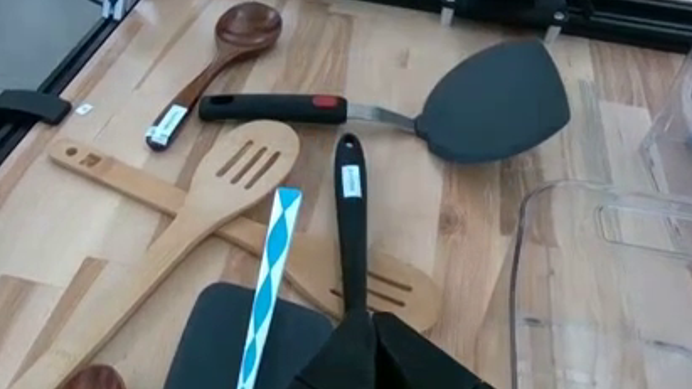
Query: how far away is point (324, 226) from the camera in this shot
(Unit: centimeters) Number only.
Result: 37.7
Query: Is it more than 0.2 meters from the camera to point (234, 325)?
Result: yes
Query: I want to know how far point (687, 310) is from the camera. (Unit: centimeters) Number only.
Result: 36.1
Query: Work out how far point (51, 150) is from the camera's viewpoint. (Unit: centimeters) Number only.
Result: 40.0
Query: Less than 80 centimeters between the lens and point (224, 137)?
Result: yes
